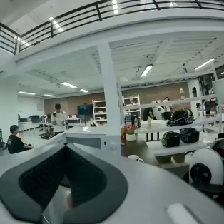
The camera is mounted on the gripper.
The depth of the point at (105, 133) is 76cm.
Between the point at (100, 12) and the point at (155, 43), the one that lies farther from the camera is the point at (155, 43).
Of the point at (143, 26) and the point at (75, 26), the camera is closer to the point at (143, 26).
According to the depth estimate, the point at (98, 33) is 170cm from the camera.
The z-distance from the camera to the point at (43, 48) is 171cm.
